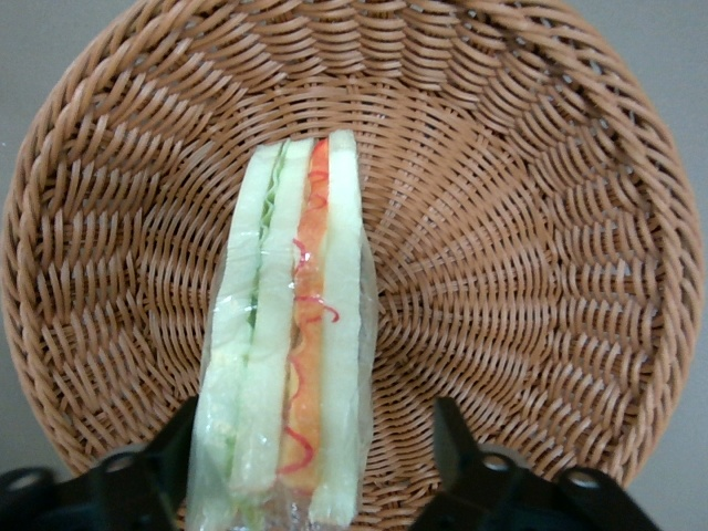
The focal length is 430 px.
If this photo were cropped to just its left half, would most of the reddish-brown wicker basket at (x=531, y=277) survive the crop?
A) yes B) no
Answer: B
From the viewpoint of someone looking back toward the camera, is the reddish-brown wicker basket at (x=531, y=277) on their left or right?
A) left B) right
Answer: A
